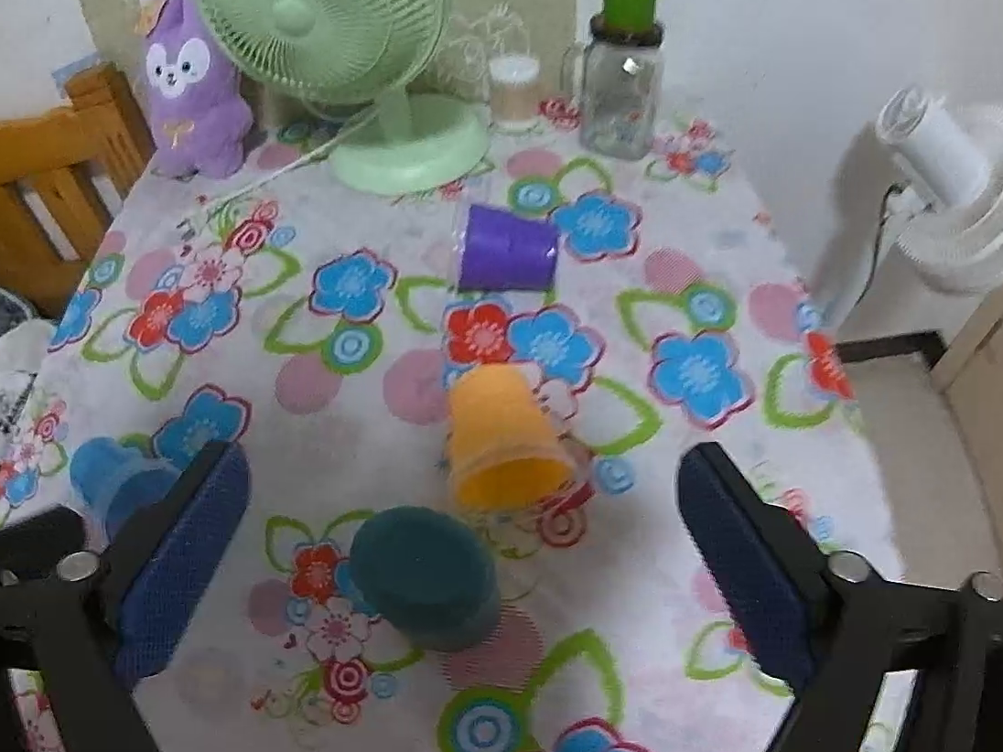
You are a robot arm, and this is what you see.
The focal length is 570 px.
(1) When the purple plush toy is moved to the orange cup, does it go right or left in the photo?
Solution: right
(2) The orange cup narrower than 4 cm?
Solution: no
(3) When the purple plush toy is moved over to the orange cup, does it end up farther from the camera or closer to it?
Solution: closer
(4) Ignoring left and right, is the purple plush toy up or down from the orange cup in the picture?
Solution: up
